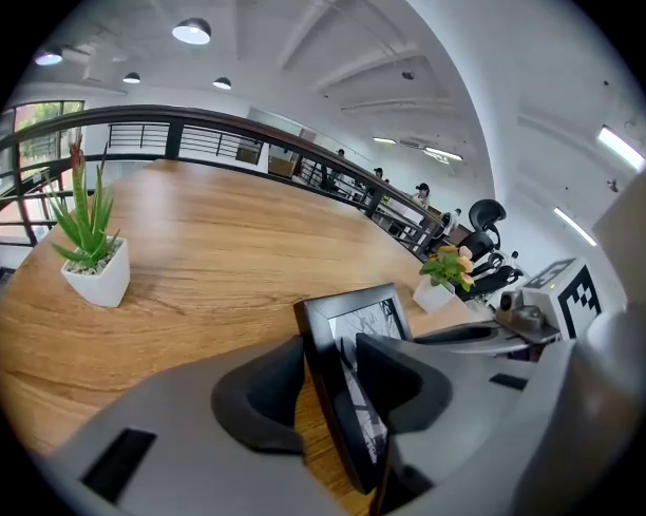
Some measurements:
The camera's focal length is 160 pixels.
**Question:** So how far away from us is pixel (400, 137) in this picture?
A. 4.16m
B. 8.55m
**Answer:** A

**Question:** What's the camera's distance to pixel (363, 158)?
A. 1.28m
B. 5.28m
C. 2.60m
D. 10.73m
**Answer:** B

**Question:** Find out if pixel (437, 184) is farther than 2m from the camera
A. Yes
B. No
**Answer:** A

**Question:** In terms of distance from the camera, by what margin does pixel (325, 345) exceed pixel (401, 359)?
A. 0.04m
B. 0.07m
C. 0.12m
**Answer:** A

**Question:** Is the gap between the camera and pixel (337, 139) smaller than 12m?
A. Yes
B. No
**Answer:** A

